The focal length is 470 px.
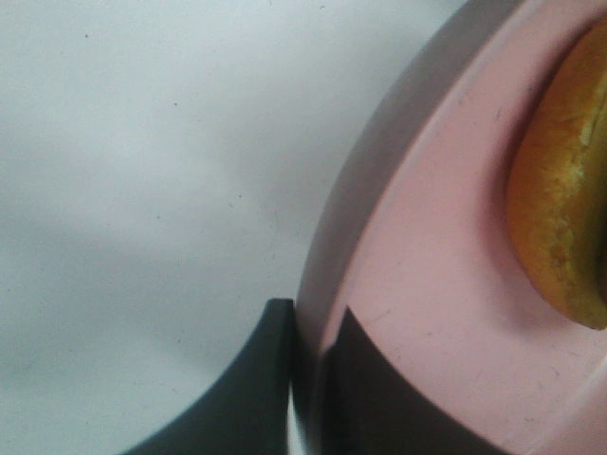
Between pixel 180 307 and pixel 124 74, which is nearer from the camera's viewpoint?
pixel 124 74

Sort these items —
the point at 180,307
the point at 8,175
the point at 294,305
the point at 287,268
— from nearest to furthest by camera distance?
the point at 294,305, the point at 8,175, the point at 180,307, the point at 287,268

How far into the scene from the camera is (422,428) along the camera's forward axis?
0.065 meters

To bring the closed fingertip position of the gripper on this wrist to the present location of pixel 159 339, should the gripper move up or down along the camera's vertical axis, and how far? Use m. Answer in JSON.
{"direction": "down", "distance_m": 0.032}

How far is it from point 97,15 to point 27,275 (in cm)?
10.4

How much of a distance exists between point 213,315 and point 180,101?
0.109 meters

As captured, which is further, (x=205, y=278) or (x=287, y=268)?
(x=287, y=268)

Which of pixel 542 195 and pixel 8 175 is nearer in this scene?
pixel 542 195

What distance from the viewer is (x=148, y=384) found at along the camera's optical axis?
0.237m

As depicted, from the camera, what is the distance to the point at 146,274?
0.707ft

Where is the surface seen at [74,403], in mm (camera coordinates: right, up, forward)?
(-106, -90, 221)

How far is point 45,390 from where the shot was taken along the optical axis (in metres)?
0.212

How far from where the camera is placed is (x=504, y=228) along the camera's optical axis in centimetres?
13.0

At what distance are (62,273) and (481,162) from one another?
16.9 centimetres

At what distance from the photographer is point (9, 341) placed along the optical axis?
0.644 feet

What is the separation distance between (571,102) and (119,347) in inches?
8.07

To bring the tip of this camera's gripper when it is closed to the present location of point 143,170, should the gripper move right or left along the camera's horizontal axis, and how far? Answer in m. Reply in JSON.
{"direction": "left", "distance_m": 0.067}

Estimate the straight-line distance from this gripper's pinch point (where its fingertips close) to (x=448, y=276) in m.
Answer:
0.040

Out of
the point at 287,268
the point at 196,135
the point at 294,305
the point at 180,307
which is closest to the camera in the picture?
the point at 294,305

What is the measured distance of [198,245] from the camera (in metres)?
0.223

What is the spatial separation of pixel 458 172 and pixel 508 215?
0.023 meters

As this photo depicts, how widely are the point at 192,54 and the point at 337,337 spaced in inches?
5.53

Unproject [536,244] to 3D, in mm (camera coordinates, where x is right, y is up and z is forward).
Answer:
(59, -9, 121)

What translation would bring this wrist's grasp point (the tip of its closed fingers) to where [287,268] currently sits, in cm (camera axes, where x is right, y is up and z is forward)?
(-0.9, -0.1, 13.5)

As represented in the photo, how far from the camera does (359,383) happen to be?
0.078 metres

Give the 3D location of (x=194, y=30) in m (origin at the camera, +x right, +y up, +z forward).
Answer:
(-0.043, 0.070, 0.188)

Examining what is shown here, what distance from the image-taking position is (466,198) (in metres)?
0.119
